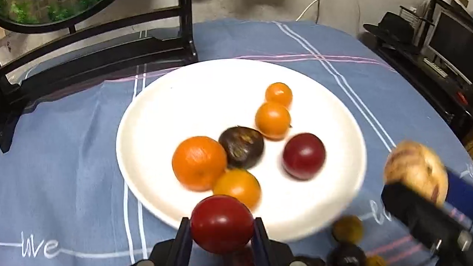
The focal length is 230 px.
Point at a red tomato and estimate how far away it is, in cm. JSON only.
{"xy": [221, 223], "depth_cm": 10.3}
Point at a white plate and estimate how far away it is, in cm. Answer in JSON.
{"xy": [202, 98], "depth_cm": 28.1}
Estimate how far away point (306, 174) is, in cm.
19.5
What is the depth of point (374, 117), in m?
0.267
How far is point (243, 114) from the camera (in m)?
0.268
